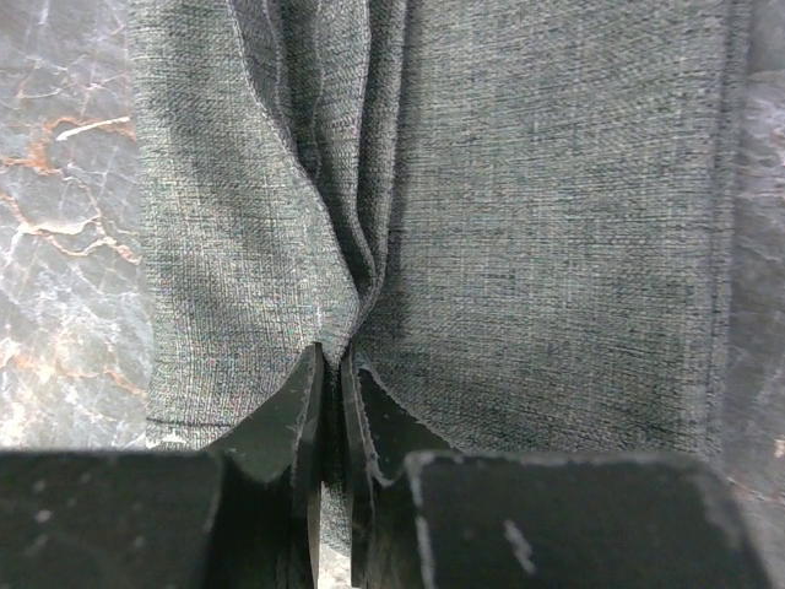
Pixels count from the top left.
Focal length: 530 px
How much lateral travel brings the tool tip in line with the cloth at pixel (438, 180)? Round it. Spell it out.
right: three centimetres
